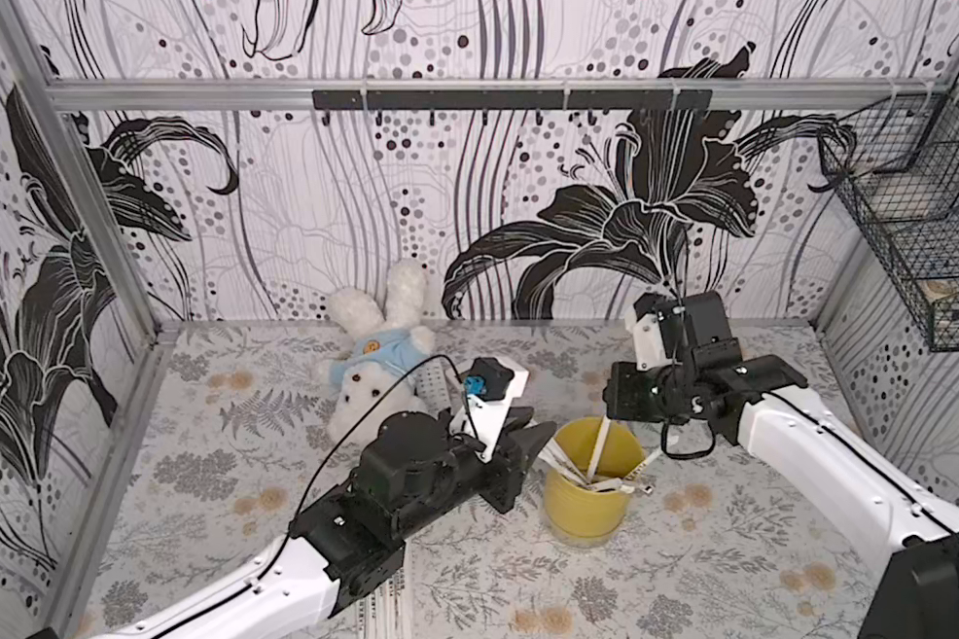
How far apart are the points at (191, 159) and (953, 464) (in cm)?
115.1
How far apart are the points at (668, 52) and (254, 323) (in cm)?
78.7
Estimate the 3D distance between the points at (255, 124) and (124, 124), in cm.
18.3
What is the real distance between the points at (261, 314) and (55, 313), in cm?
34.1
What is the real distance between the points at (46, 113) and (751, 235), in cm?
104.9
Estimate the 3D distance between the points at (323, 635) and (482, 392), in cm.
45.9
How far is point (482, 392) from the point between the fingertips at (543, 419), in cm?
13.9
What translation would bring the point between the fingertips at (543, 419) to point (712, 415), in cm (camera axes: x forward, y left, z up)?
-9.1, -14.1, 0.7
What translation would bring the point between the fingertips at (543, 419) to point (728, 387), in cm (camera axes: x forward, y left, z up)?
-10.6, -14.9, 3.3
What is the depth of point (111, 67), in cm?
92.4
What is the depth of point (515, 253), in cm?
118.8
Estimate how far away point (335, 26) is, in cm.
89.0
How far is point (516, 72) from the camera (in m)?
0.942
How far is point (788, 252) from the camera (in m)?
1.174
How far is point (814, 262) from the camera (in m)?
1.190
